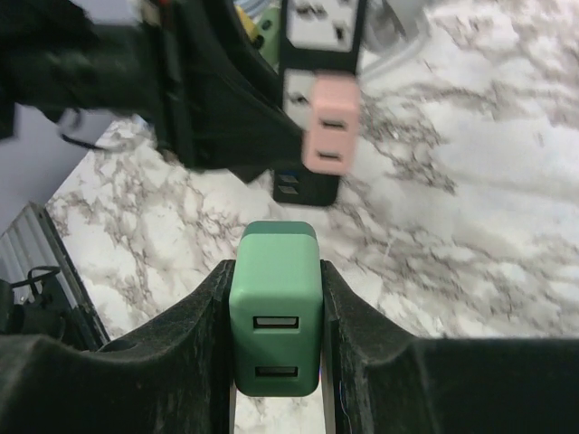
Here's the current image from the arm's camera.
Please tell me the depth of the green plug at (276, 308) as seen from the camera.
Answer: 11.5 cm.
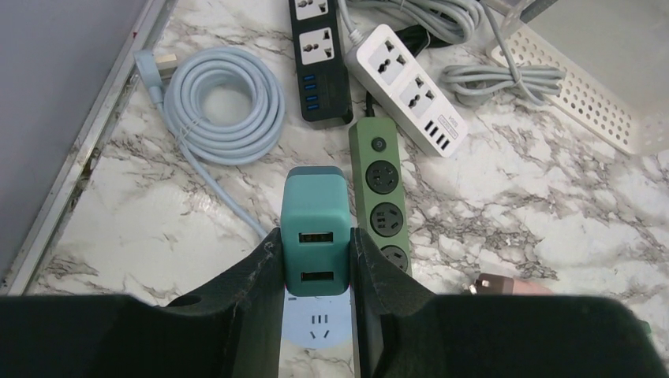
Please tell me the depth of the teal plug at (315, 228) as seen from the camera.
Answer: 12.8 cm.
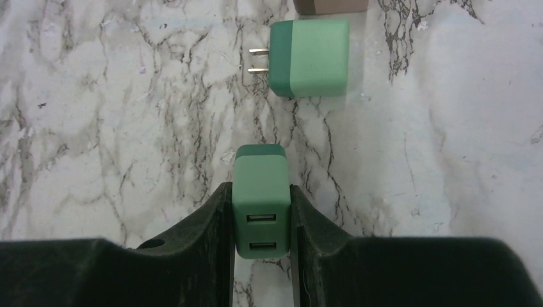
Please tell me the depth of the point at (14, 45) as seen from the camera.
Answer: 25.4 cm.
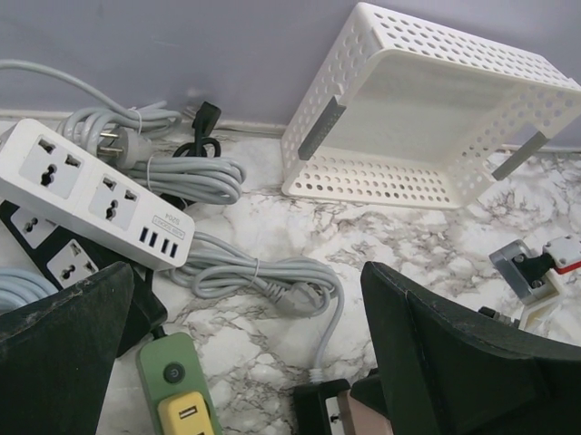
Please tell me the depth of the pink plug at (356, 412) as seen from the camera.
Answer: 33.3 cm.
